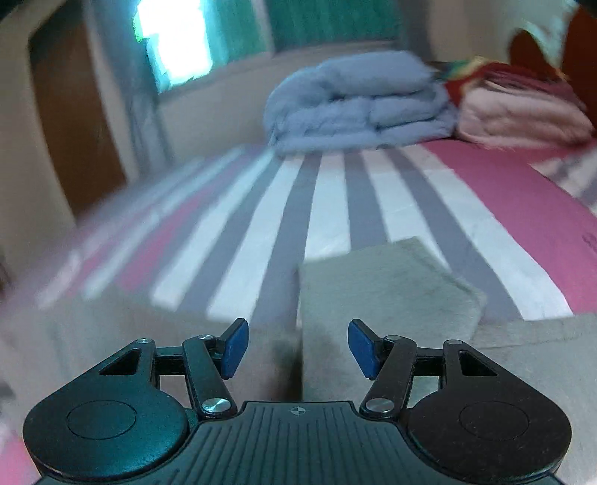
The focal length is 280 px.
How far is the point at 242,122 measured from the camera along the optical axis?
1419mm

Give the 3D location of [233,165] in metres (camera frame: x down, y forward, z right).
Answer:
(-0.260, 0.750, -0.199)

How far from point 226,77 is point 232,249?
1.40m

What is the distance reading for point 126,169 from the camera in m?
1.54

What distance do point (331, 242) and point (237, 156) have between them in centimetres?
65.4

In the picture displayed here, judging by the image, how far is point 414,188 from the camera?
0.42 metres

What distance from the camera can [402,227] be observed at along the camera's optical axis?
33.5 cm

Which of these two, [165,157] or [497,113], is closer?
[497,113]

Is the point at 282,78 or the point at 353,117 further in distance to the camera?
the point at 282,78

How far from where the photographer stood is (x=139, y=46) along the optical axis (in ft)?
3.48

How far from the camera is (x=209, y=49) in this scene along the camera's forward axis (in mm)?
1237

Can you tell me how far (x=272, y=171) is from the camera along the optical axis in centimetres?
60.6

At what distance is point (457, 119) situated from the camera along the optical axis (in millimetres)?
600

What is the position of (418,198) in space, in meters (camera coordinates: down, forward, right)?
(-0.087, 0.391, 0.176)

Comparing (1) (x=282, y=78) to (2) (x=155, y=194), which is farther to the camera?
(1) (x=282, y=78)

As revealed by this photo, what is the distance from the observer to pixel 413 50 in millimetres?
1085

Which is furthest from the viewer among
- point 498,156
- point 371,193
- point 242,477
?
point 498,156

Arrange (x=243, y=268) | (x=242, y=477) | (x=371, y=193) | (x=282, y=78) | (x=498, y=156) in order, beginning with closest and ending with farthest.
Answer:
(x=242, y=477) → (x=243, y=268) → (x=371, y=193) → (x=498, y=156) → (x=282, y=78)

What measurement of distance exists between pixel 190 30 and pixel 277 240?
168.5cm

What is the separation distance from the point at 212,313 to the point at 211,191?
0.39 metres

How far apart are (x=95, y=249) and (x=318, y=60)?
4.635 ft

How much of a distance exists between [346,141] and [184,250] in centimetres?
48.9

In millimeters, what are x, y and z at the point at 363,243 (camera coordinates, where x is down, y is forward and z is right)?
(-15, 319, 72)
